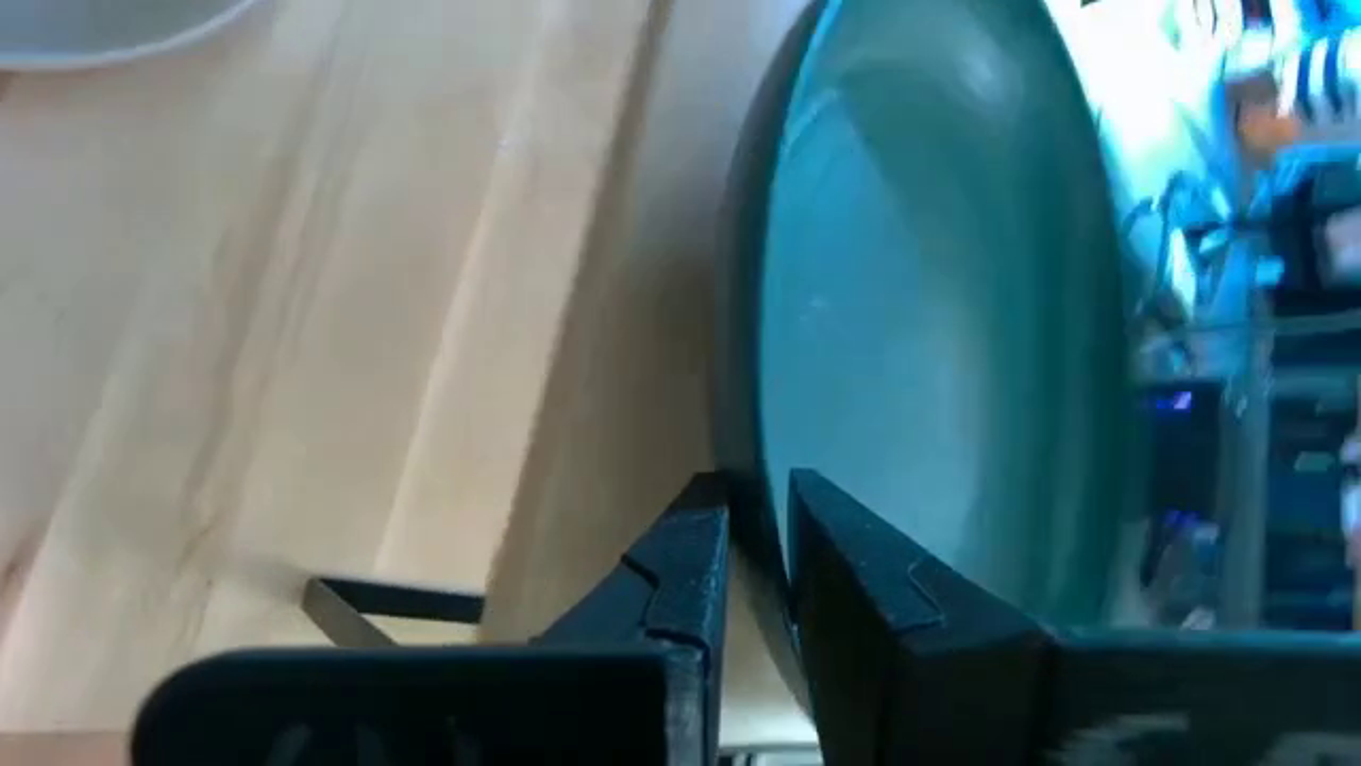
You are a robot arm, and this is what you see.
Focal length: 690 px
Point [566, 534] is 149 mm above the table.
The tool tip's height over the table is 190 mm.
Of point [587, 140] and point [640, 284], point [640, 284] is higher.
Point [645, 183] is 147 mm above the table.
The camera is 267 mm above the table.
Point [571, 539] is 149 mm above the table.
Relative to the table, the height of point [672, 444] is 149 mm.
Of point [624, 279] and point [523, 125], point [624, 279] is higher.
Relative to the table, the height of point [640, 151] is 146 mm.
